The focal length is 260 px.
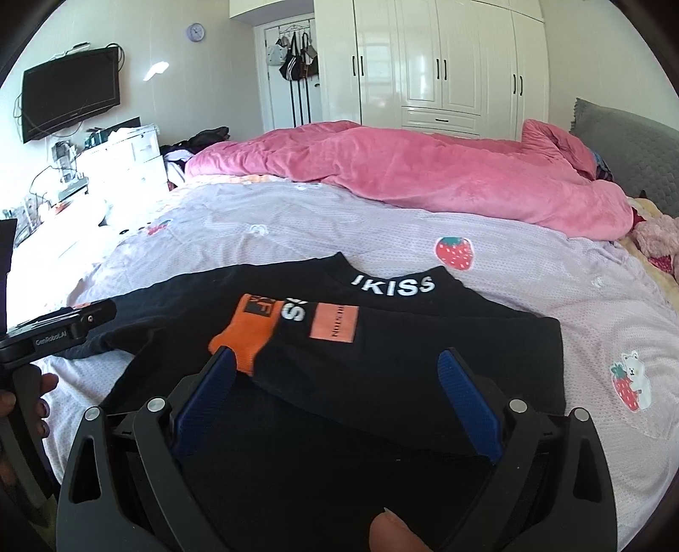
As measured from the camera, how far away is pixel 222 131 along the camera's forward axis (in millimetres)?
1936

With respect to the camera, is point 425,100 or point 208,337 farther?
point 425,100

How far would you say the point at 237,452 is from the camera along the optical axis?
150 millimetres

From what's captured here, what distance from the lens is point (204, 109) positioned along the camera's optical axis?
1.937 metres

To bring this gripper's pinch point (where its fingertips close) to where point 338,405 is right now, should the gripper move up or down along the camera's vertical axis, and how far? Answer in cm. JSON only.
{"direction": "down", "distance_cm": 5.8}

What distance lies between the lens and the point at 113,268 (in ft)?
1.205

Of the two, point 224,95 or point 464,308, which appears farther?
point 224,95

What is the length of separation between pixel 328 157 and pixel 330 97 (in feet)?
7.192

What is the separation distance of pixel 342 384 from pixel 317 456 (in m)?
0.062

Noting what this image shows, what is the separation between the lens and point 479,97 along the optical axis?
179.0 cm

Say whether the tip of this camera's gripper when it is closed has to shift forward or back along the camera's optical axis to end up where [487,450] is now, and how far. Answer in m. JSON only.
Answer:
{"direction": "back", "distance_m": 0.072}

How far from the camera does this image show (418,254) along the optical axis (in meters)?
0.349

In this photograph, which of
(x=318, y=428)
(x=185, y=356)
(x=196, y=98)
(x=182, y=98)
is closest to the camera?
(x=318, y=428)

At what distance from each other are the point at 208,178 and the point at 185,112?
5.690ft

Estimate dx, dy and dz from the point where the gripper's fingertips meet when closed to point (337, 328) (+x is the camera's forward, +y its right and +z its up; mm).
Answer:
(122, -1, -12)

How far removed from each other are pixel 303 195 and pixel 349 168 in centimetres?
12.9

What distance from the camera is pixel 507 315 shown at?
0.240 metres

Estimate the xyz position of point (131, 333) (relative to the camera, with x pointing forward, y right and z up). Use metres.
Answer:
(0.217, -0.227, -0.060)

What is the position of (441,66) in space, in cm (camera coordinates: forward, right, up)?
(170.1, 99.1, 202.7)

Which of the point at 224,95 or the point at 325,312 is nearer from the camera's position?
the point at 325,312

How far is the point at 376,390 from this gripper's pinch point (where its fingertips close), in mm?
83

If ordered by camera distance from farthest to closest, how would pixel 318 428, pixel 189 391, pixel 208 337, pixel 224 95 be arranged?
pixel 224 95, pixel 208 337, pixel 318 428, pixel 189 391

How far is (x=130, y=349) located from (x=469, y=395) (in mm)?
305

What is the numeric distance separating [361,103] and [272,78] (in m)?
1.443

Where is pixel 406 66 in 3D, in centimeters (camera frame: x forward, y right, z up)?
(180.3, 66.2, 202.5)

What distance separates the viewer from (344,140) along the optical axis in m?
0.575

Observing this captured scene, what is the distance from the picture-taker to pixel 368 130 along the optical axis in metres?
0.543
